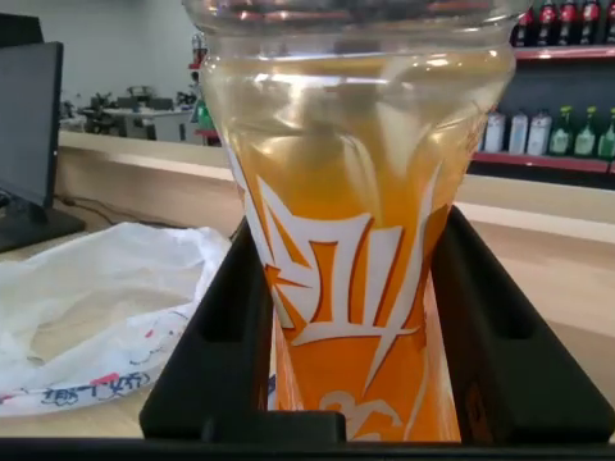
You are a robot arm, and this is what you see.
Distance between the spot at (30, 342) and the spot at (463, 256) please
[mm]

around 558 millimetres

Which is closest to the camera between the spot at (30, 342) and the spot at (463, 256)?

the spot at (463, 256)

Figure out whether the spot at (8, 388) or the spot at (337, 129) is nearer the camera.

the spot at (337, 129)

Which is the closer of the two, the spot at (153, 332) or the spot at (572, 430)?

the spot at (572, 430)

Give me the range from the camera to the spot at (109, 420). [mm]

around 403 millimetres

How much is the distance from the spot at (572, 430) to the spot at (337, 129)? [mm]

around 61 millimetres

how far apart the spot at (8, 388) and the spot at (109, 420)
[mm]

around 97 millimetres

